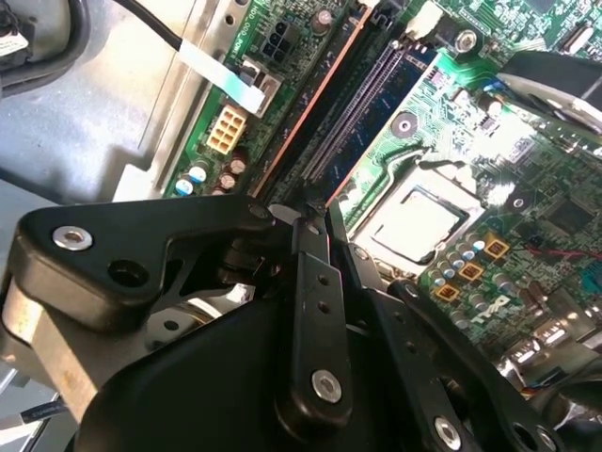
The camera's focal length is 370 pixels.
Q1. What's the depth of the surface at [263, 379] in this frame?
A1. 2.6 inches

Q2. Let me check the distance from the surface at [470, 390] to the surface at [380, 312].
A2. 1.1 inches

Q3. What's farther from the viewpoint: the surface at [134, 420] or the surface at [428, 240]?
A3. The surface at [428, 240]

